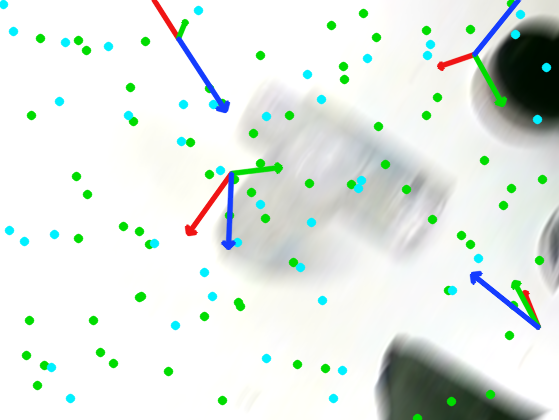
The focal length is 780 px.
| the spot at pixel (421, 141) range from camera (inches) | 18.3 |
